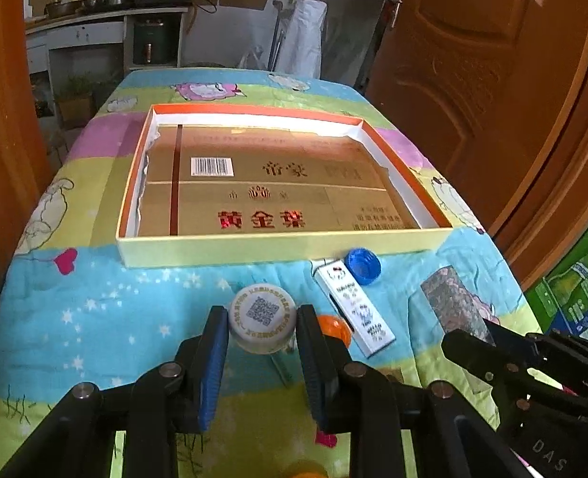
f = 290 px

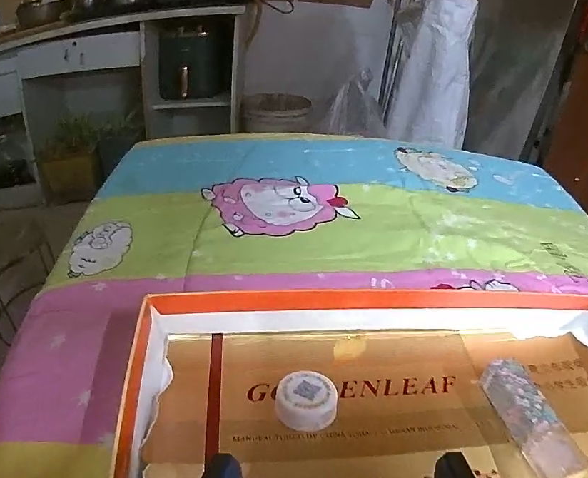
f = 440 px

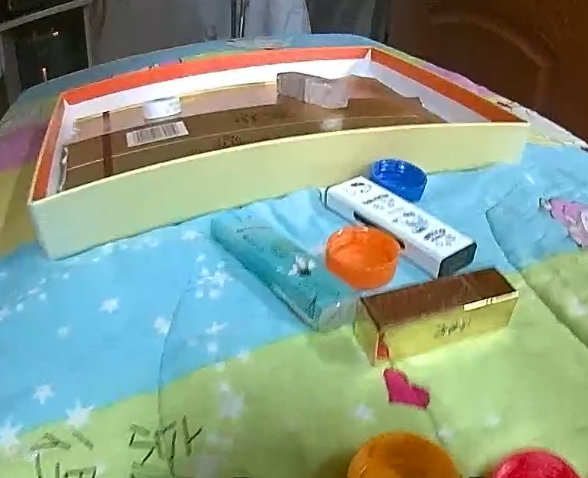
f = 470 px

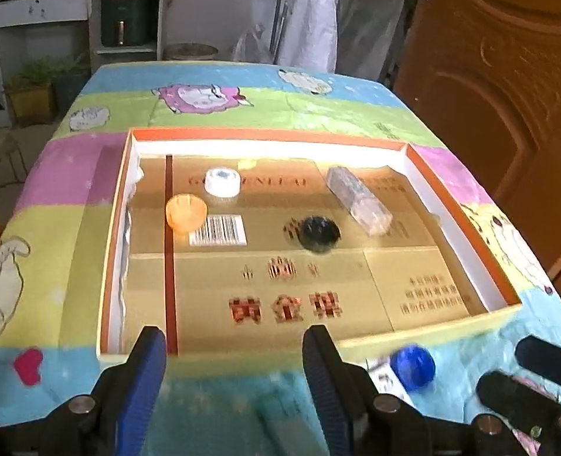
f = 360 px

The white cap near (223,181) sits 295 mm from the camera.
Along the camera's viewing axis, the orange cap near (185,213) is 257 mm out.
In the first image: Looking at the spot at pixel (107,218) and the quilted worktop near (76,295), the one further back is the spot at pixel (107,218).
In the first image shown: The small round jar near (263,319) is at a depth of 116 mm.
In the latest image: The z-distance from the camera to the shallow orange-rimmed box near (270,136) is 347 mm.
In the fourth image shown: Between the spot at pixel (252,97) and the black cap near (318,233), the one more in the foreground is the black cap near (318,233).
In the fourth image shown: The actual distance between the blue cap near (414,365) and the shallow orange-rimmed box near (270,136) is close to 244 mm.
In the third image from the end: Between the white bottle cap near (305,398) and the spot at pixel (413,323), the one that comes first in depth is the white bottle cap near (305,398).
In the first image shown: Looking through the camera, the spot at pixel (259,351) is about 116 mm away.
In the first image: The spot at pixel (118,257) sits 191 mm from the camera.
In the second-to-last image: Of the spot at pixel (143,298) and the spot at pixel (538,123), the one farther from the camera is the spot at pixel (538,123).
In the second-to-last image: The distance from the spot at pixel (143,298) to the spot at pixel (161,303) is 9 mm.
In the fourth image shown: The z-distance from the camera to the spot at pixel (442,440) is 68 mm.
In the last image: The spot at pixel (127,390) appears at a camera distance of 78 mm.
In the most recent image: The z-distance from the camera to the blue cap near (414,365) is 207 mm.
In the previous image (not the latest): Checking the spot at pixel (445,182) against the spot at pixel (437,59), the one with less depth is the spot at pixel (445,182).
